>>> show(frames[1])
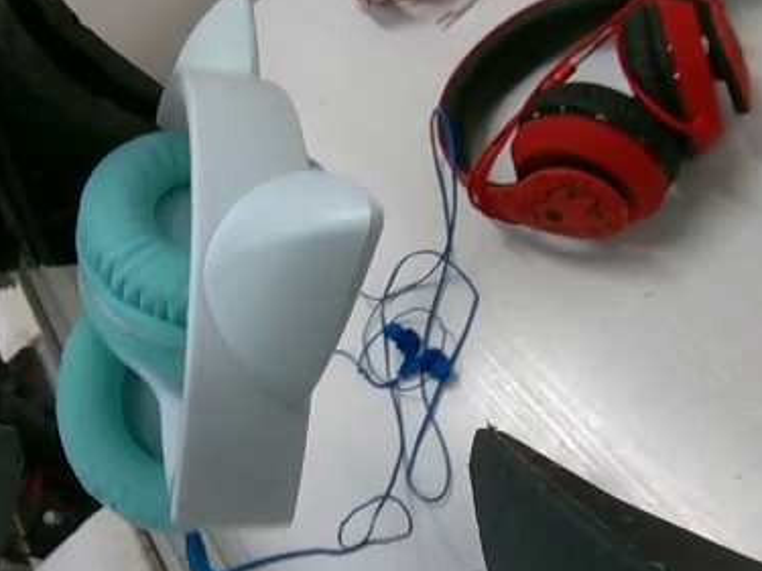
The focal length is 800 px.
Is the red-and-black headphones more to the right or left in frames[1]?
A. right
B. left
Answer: A
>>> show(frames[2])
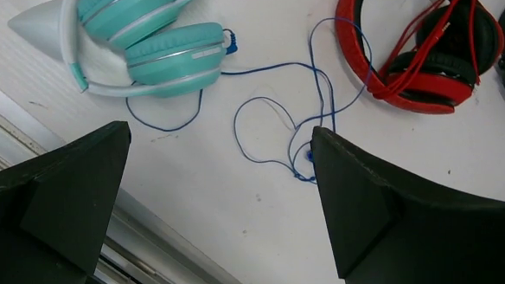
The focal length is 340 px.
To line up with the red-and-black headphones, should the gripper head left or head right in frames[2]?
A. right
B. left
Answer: A
